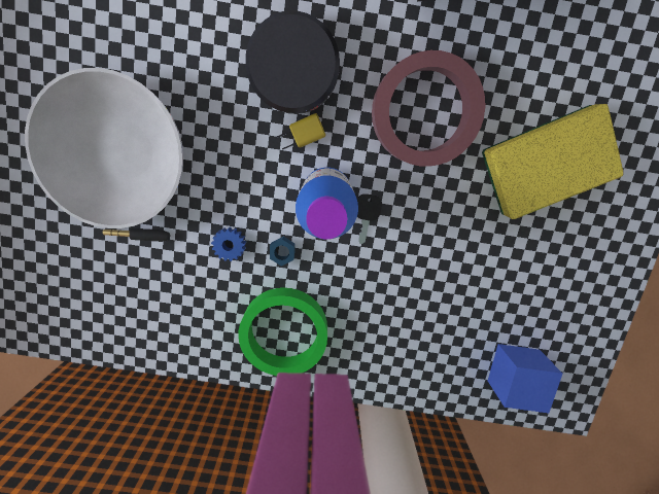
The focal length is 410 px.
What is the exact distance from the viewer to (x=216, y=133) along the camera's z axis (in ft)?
1.37

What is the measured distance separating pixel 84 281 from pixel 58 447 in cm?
41.1

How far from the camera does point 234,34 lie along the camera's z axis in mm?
393

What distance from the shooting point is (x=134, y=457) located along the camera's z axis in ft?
2.27

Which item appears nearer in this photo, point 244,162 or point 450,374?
point 244,162

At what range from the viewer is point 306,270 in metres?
0.46

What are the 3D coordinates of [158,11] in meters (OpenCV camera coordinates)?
(-0.161, -0.222, 0.388)

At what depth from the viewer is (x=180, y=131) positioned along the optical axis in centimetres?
41.7

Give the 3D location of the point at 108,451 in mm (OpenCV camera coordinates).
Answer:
(-372, 344, 694)

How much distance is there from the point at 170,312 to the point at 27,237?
172 mm

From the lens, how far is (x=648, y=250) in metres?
0.45

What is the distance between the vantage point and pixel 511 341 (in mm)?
482

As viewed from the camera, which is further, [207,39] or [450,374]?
[450,374]

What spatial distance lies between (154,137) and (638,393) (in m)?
1.57

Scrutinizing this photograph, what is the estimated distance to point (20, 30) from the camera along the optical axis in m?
0.39
